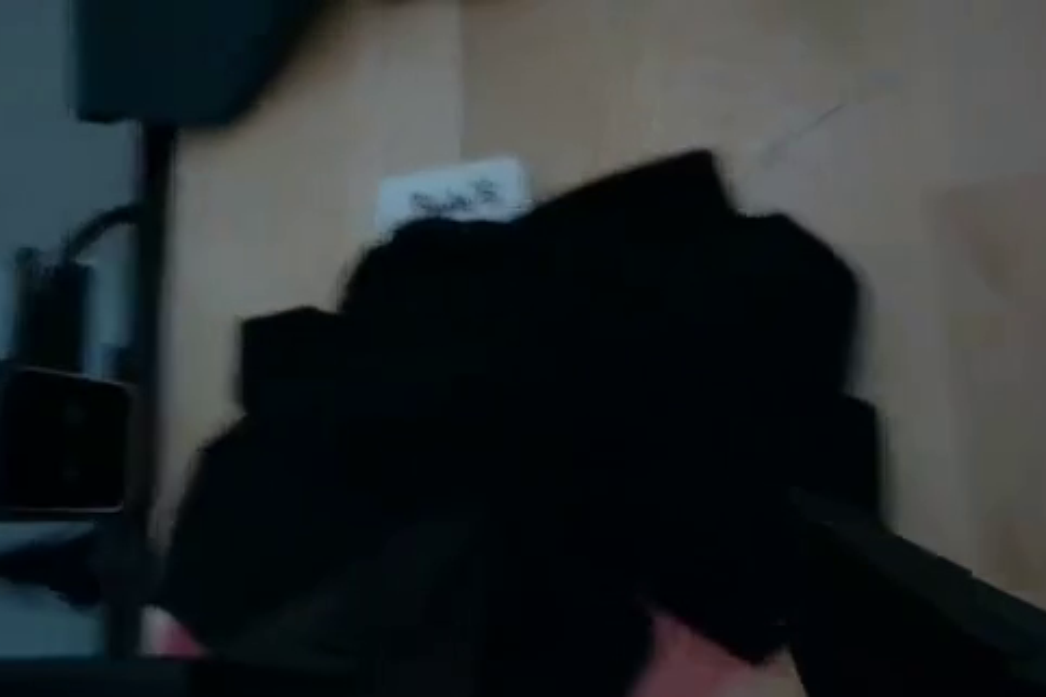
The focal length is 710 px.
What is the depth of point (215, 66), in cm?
24.4
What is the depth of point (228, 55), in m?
0.242
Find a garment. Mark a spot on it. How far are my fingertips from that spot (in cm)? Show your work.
Where the fingertips would meet: pixel (633, 514), depth ≈ 10.9 cm
Garment: pixel (567, 383), depth ≈ 15.2 cm
Ahead = object depth − fingertip depth = 15.2 − 10.9 = 4.3 cm
Right of the fingertips ≈ -1.0 cm
Down from the fingertips ≈ -2.1 cm
Straight-line distance = √(ahead² + right² + down²) = √(4.3² + (-1.0)² + (-2.1)²) = 4.9 cm
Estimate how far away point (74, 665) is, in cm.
3.5
